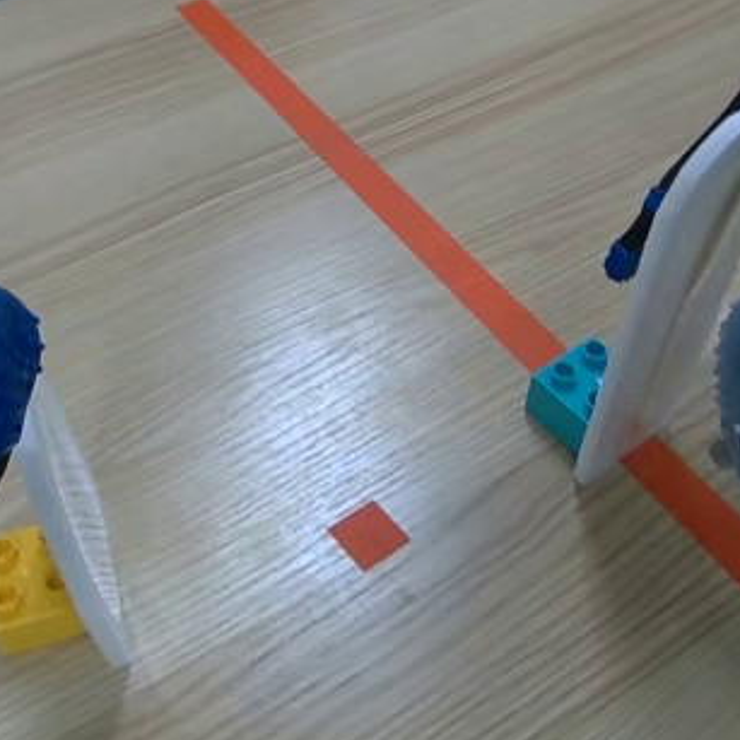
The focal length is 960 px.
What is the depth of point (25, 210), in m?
0.425
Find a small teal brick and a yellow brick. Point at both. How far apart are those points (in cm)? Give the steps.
Small teal brick: pixel (574, 391), depth ~ 33.4 cm
Yellow brick: pixel (34, 591), depth ~ 28.8 cm
Difference in the image plane ~ 18.5 cm
Depth difference = 33.4 - 28.8 = 4.6 cm
Total distance = sqrt(difference in the image plane**2 + depth difference**2) = sqrt(18.5**2 + 4.6**2) = 19.1 cm
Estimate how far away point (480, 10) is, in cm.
53.1
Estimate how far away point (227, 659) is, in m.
0.292
